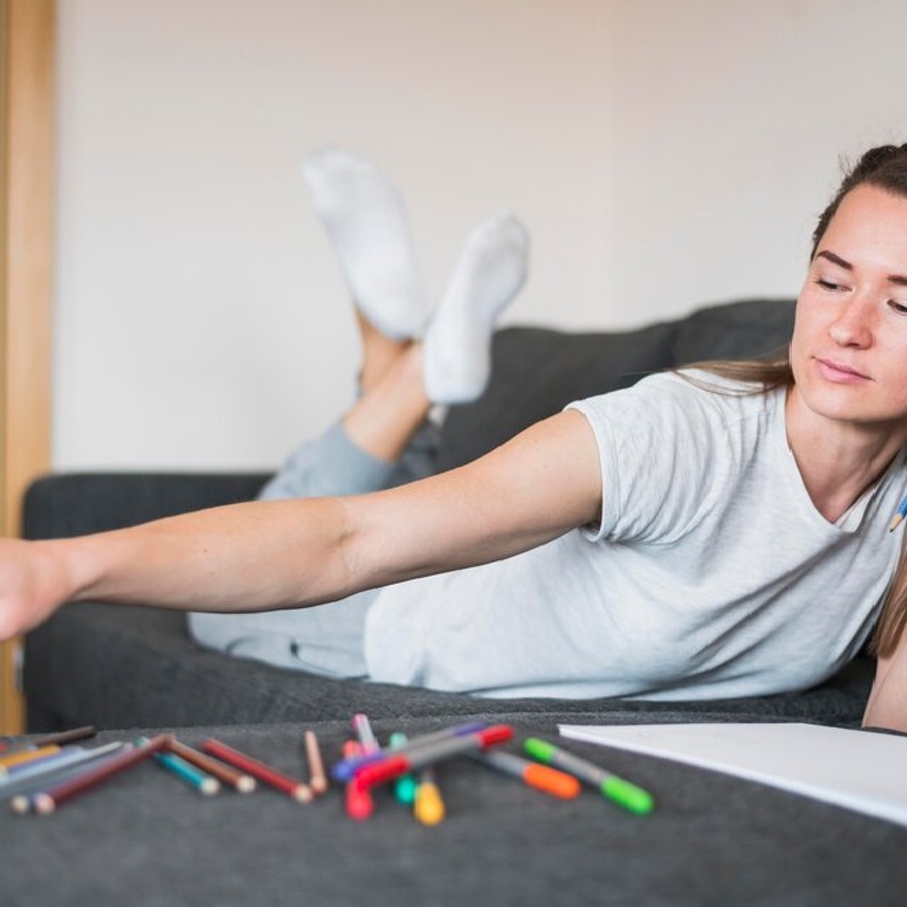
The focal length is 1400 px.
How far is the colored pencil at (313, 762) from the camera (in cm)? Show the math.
Edge pixels: (307, 729), (320, 794)
True span parallel to the image plane: about 4.0 cm
Span in pixels = sqrt((320 - 307)^2 + (794 - 729)^2) = 66 px
Depth = focal length * true span / span in pixels = 1400 * 4.0 / 66 = 84.8 cm
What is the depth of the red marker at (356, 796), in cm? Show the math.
Edge pixels: (355, 739), (359, 820)
True span parallel to the image plane: about 4.4 cm
Span in pixels = sqrt((359 - 355)^2 + (820 - 739)^2) = 81 px
Depth = focal length * true span / span in pixels = 1400 * 4.4 / 81 = 76.0 cm
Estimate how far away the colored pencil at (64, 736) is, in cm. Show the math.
Edge pixels: (33, 742), (97, 731)
True span parallel to the image plane: about 4.3 cm
Span in pixels = sqrt((97 - 33)^2 + (742 - 731)^2) = 65 px
Depth = focal length * true span / span in pixels = 1400 * 4.3 / 65 = 92.6 cm
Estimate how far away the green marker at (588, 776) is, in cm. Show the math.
Edge pixels: (521, 743), (653, 809)
True span parallel to the image plane: about 8.7 cm
Span in pixels = sqrt((653 - 521)^2 + (809 - 743)^2) = 148 px
Depth = focal length * true span / span in pixels = 1400 * 8.7 / 148 = 82.3 cm
